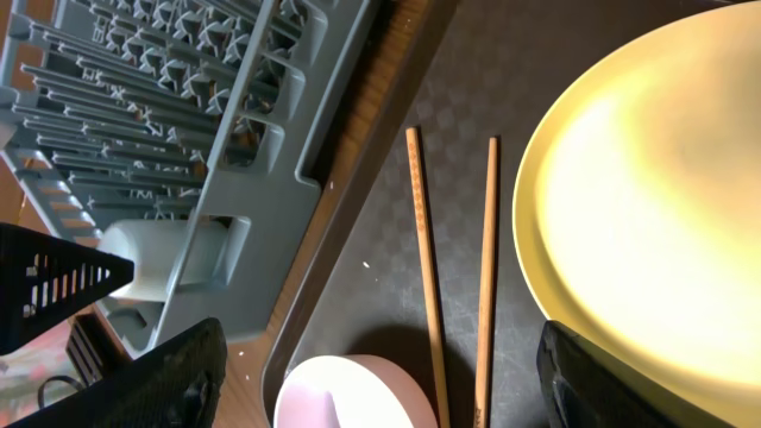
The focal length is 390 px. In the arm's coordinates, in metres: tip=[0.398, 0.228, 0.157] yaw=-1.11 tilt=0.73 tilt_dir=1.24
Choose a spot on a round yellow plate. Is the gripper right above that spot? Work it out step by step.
Round yellow plate: at (666, 202)
Going straight down, the gripper lands at: (522, 286)
Offset right in the image ~ 0.071 m
Offset up in the image ~ 0.047 m
Image right, in the arm's axes = (cos(yaw), sin(yaw)) = (cos(-1.11), sin(-1.11)) = (0.445, -0.896)
Image up, in the arm's axes = (-sin(yaw), cos(yaw)) = (0.896, 0.445)
Move = offset right * image right + offset up * image up = 0.071 * (0.445, -0.896) + 0.047 * (0.896, 0.445) = (0.074, -0.043) m
Target = tip + move = (0.398, 0.228) + (0.074, -0.043) = (0.472, 0.185) m
Length of the move = sqrt(0.074**2 + (-0.043)**2) = 0.086 m
Lined up (within 0.02 m)? 0.086 >= 0.02, so no
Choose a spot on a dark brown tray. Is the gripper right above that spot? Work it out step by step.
Dark brown tray: at (464, 71)
Going straight down, the gripper lands at: (522, 286)
Offset right in the image ~ -0.035 m
Offset up in the image ~ 0.140 m
Image right, in the arm's axes = (cos(yaw), sin(yaw)) = (cos(-1.11), sin(-1.11)) = (0.445, -0.896)
Image up, in the arm's axes = (-sin(yaw), cos(yaw)) = (0.896, 0.445)
Move = offset right * image right + offset up * image up = -0.035 * (0.445, -0.896) + 0.140 * (0.896, 0.445) = (0.110, 0.094) m
Target = tip + move = (0.398, 0.228) + (0.110, 0.094) = (0.508, 0.322) m
Length of the move = sqrt(0.110**2 + 0.094**2) = 0.145 m
Lined up (within 0.02 m)? 0.145 >= 0.02, so no
